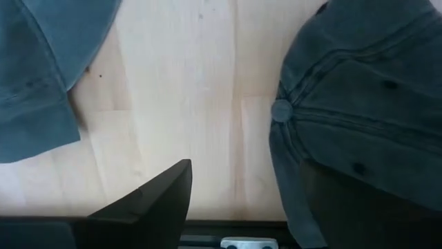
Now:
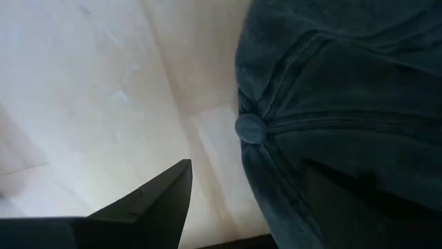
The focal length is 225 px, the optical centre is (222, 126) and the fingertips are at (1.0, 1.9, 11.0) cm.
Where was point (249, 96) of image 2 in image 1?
[285, 87]
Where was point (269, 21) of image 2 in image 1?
[310, 37]
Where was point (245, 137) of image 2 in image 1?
[276, 116]
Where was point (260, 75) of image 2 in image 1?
[296, 73]
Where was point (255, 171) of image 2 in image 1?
[277, 144]
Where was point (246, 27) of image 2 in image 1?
[296, 39]
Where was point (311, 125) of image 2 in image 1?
[322, 120]
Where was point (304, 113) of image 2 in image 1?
[319, 109]
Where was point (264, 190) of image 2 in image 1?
[281, 158]
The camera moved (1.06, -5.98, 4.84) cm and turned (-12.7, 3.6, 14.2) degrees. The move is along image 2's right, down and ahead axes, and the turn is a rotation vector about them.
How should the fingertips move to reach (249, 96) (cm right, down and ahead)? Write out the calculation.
Match in image 1: (285, 87)
Lens distortion: small
With the camera's turn undone = (285, 87) rotated by (12.7, -3.6, -14.2) degrees = (256, 20)
Disparity in y = 20 − 96 = -76 px
Pixels from centre = 20 − 126 = -106 px
Depth = (focal length × move down − pixels from centre × move ahead) ÷ disparity = (225 × (-5.98) − (-106) × 4.84) ÷ (-76) = (-1345.5 − (-513.04)) ÷ (-76) = -832.46 ÷ (-76) = 11.0 cm
Right of the camera = (x − centre x) × depth ÷ focal length = (249 − 222) × 11.0 ÷ 225 = 1.3 cm
Down from the camera = (y − centre y) × depth ÷ focal length = (96 − 126) × 11.0 ÷ 225 = -1.5 cm
Offset = (right, down, depth) − fingertips = (1.3, -1.5, 11.0) − (1.0, 1.9, 11.0) = (0.3, -3.4, 0.0) cm
Between the fingers? no
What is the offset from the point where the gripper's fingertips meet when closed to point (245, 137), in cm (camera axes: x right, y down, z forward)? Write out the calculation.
Match in image 1: (276, 116)
Lens distortion: small
With the camera's turn undone = (276, 116) rotated by (12.7, -3.6, -14.2) degrees = (253, 54)
Disparity in y = 54 − 137 = -83 px
Pixels from centre = 54 − 126 = -72 px
Depth = (focal length × move down − pixels from centre × move ahead) ÷ disparity = (225 × (-5.98) − (-72) × 4.84) ÷ (-83) = (-1345.5 − (-348.48)) ÷ (-83) = -997.02 ÷ (-83) = 12.0 cm
Right of the camera = (x − centre x) × depth ÷ focal length = (245 − 222) × 12.0 ÷ 225 = 1.2 cm
Down from the camera = (y − centre y) × depth ÷ focal length = (137 − 126) × 12.0 ÷ 225 = 0.6 cm
Offset = (right, down, depth) − fingertips = (1.2, 0.6, 12.0) − (1.0, 1.9, 11.0) = (0.2, -1.3, 1.0) cm
Between the fingers? maybe
